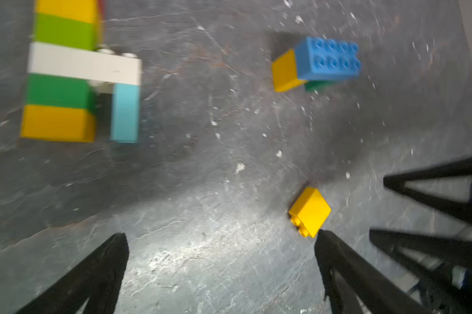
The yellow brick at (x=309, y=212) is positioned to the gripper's right.
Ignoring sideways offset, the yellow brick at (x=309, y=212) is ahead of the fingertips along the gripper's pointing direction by 93 mm.
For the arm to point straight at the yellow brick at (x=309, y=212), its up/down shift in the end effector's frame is 80 mm down.
